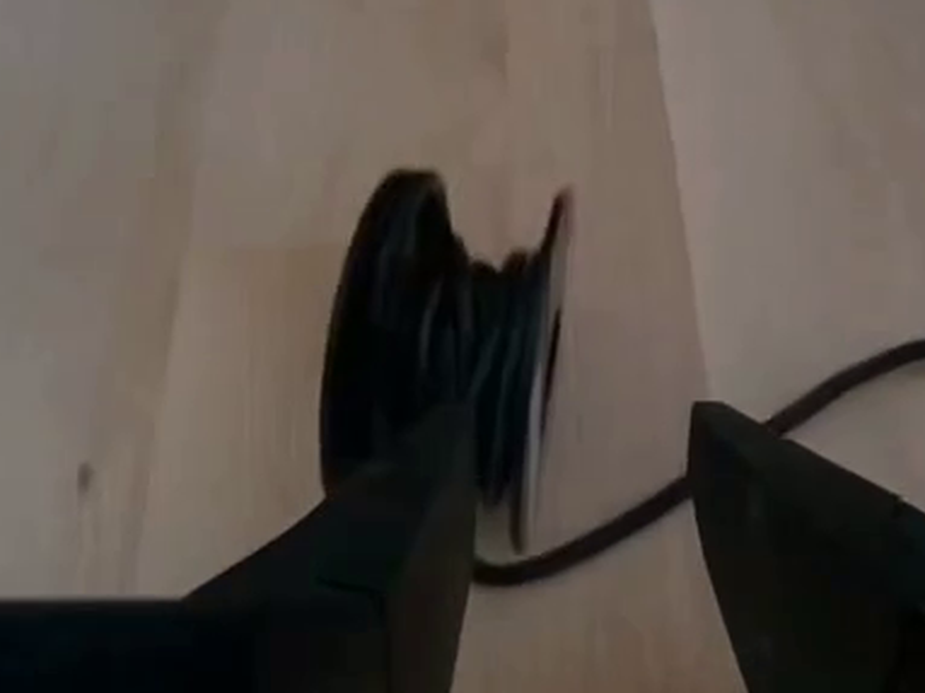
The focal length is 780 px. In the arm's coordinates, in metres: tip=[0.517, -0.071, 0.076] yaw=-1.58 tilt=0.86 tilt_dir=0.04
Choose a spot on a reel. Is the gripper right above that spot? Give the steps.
Reel: pixel (450, 353)
Spot straight below the gripper: (570, 540)
Error right in the image ≈ -0.021 m
Error up in the image ≈ 0.022 m
Image right, in the arm's axes = (cos(yaw), sin(yaw)) = (cos(-1.58), sin(-1.58)) = (-0.009, -1.000)
Image up, in the arm's axes = (-sin(yaw), cos(yaw)) = (1.000, -0.009)
Move = error right · image right + error up · image up = -0.021 · (-0.009, -1.000) + 0.022 · (1.000, -0.009) = (0.022, 0.021) m
Target = tip + move = (0.517, -0.071) + (0.022, 0.021) = (0.539, -0.050) m
Distance to move = √(0.022² + 0.021²) = 0.030 m
Lined up (within 0.02 m)? 0.030 ≥ 0.02, so no
